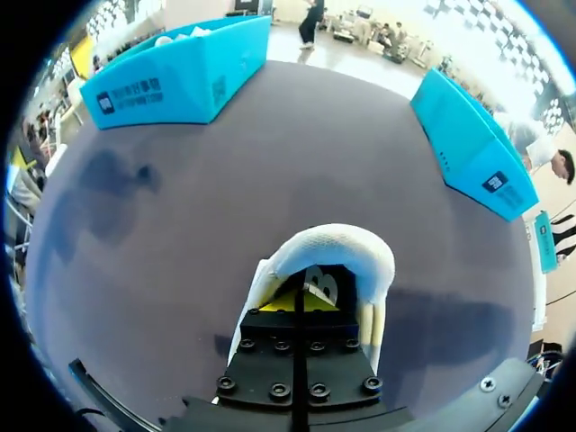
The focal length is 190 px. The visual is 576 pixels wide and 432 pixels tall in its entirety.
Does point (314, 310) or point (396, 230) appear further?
point (396, 230)

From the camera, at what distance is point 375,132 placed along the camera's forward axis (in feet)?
0.927

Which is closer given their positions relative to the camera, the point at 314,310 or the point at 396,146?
the point at 314,310

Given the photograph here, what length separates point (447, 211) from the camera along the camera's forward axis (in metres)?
0.241

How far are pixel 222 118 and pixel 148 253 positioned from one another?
217 millimetres

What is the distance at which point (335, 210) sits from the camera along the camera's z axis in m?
0.206

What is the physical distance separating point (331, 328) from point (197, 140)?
0.877 ft

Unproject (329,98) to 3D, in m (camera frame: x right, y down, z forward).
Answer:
(0.056, -0.236, 0.306)

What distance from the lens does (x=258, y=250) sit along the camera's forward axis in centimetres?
17.5

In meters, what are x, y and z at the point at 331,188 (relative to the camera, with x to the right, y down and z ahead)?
(0.036, -0.038, 0.217)

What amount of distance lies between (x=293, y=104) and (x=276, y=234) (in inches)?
9.08

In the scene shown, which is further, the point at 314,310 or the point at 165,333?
the point at 165,333

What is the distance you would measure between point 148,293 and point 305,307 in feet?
0.554

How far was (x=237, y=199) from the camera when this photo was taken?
0.193 m

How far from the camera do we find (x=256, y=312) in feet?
0.255

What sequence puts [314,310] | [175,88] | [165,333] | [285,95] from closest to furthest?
1. [314,310]
2. [165,333]
3. [175,88]
4. [285,95]

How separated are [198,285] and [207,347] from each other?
6.1 centimetres

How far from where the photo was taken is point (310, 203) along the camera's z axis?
204mm

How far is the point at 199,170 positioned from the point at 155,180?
65mm

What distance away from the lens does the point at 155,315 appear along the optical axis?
12.9cm

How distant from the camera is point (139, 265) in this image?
0.145 metres

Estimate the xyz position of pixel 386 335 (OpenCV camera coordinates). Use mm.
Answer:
(90, 119, 157)

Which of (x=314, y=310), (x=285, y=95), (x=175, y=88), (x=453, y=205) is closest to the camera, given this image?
(x=314, y=310)
